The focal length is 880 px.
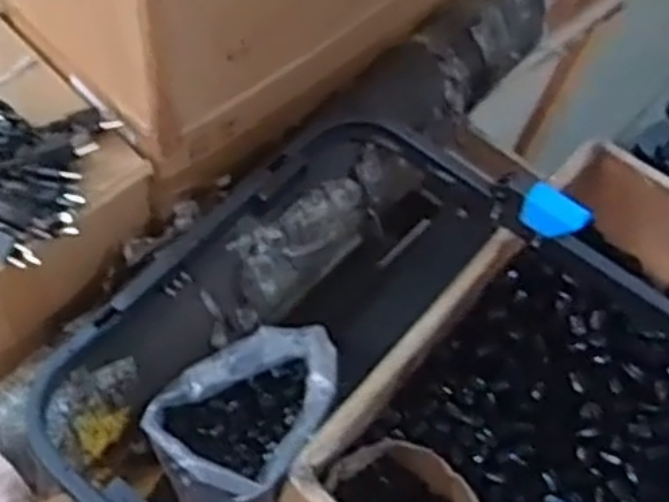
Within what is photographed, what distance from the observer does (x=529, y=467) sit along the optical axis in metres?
0.937

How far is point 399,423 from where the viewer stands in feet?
3.001

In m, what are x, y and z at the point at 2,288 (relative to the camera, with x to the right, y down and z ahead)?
(-0.297, 0.034, 0.752)

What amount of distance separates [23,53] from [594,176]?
61.5 centimetres

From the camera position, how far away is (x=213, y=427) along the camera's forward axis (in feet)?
2.704

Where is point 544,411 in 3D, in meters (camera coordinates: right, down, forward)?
(0.218, 0.174, 0.968)

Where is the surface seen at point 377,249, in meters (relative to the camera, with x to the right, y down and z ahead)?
(0.052, 0.002, 1.226)

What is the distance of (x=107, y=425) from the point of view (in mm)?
777

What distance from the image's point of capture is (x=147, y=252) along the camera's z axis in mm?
845

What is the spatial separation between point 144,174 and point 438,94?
1.168 feet

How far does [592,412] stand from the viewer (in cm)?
96.5

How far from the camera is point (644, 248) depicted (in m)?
1.039

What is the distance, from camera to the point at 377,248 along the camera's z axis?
4.016 ft

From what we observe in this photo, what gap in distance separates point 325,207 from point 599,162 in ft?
1.022

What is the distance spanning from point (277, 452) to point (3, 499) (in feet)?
0.810

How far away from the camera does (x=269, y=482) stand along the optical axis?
76.7cm
